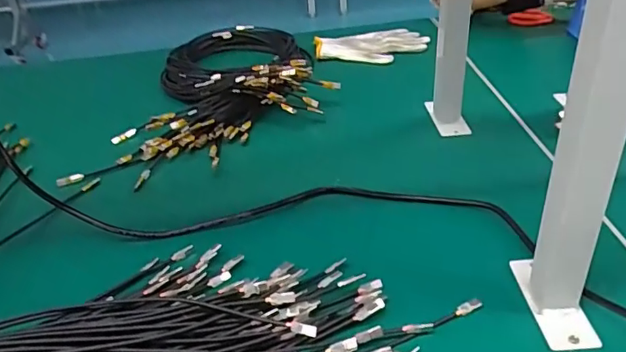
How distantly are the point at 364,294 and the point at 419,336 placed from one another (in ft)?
0.198

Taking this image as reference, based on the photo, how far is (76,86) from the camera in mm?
1165

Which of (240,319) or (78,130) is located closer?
(240,319)

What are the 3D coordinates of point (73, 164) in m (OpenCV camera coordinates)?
(-0.502, -0.025, 1.128)

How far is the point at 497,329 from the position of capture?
0.431 metres

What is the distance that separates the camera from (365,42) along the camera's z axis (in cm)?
98.8

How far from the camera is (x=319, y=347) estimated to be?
42.0cm

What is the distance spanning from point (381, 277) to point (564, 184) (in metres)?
0.179

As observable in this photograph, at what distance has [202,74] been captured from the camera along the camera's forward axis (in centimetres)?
89.6

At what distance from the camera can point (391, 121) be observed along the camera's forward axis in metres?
0.733

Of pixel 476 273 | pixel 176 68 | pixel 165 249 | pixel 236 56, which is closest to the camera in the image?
pixel 476 273

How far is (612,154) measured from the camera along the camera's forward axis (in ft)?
1.158

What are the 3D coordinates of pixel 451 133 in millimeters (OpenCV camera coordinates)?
(180, -56, 698)

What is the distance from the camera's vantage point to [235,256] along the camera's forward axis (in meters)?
0.517

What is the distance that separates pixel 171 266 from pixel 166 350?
0.381 feet

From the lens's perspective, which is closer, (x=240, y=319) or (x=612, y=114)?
(x=612, y=114)

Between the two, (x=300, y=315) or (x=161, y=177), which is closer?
(x=300, y=315)

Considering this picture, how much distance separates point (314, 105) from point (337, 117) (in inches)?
1.46

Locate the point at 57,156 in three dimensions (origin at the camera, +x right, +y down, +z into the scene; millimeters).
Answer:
(-520, -39, 1097)

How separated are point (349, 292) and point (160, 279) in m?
0.180

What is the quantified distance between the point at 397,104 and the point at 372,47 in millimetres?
256

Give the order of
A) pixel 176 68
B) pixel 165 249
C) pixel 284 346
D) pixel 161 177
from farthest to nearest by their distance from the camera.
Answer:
1. pixel 176 68
2. pixel 161 177
3. pixel 165 249
4. pixel 284 346

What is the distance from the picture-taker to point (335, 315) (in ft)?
1.464
